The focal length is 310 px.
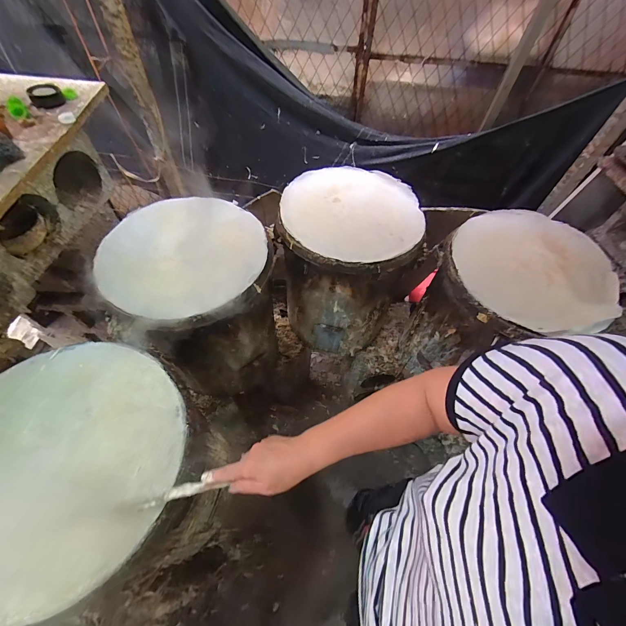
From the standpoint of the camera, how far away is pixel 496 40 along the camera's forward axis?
1175mm

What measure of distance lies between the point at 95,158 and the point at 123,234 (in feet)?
0.852

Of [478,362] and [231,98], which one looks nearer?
[478,362]

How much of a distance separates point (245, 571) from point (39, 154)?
1316 mm

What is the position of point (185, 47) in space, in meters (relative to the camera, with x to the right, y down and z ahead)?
(-0.483, -1.003, 1.171)

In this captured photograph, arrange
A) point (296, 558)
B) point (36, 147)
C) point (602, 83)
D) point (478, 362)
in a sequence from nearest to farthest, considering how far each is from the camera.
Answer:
1. point (478, 362)
2. point (36, 147)
3. point (296, 558)
4. point (602, 83)

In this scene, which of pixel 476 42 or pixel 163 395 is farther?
pixel 476 42

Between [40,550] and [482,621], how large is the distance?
1.617ft

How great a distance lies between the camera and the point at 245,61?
1.185 metres

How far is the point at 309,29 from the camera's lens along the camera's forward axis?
1199mm

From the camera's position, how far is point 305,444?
427 mm

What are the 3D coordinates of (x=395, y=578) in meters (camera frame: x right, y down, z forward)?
(0.095, 0.308, 0.360)

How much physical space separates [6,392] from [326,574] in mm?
1108

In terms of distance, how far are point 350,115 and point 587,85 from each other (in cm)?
93.6

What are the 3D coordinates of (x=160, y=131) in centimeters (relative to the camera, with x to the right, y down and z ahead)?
(-50.1, -59.6, 102.0)

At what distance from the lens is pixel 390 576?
36.9cm

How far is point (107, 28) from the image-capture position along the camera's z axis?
0.807m

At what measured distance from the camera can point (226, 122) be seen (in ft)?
4.464

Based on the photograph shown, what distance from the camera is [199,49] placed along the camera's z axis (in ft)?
3.822

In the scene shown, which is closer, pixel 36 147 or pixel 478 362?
pixel 478 362

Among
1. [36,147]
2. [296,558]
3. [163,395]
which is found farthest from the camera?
[296,558]

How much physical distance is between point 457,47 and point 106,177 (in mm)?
1342

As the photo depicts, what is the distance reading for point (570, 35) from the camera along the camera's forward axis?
3.672 ft
